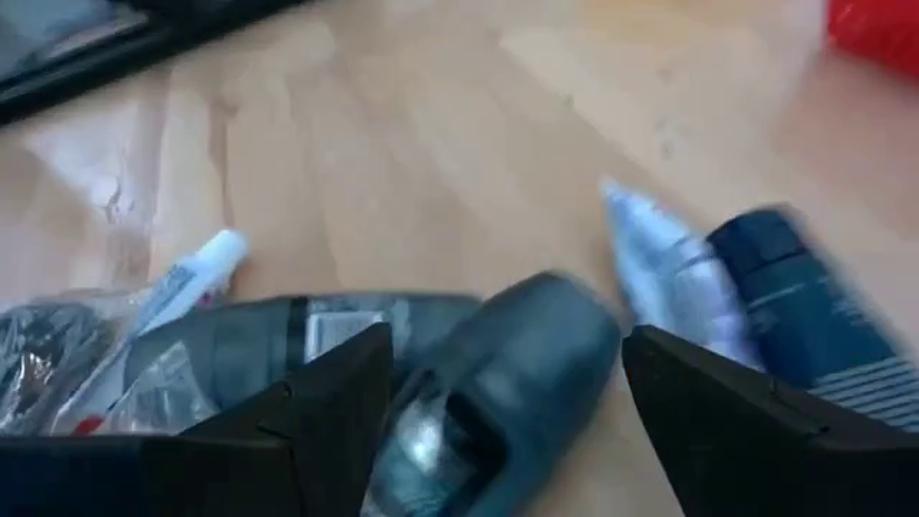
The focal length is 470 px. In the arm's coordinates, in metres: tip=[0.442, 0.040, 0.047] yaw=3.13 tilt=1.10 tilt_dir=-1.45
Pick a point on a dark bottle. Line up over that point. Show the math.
Dark bottle: pixel (501, 381)
Spot straight below the gripper: (511, 358)
Error right in the picture ≈ -0.003 m
Error up in the picture ≈ -0.006 m
Picture right, in the arm's axes = (cos(yaw), sin(yaw)) = (cos(3.13), sin(3.13)) = (-1.000, 0.012)
Picture up, in the arm's axes = (-sin(yaw), cos(yaw)) = (-0.012, -1.000)
Move = error right · picture right + error up · picture up = -0.003 · (-1.000, 0.012) + (-0.006) · (-0.012, -1.000) = (0.003, 0.006) m
Target = tip + move = (0.442, 0.040) + (0.003, 0.006) = (0.445, 0.046) m
Distance to move = √(0.003² + 0.006²) = 0.007 m
Lined up before moving (within 0.02 m)? 0.007 < 0.02, so yes
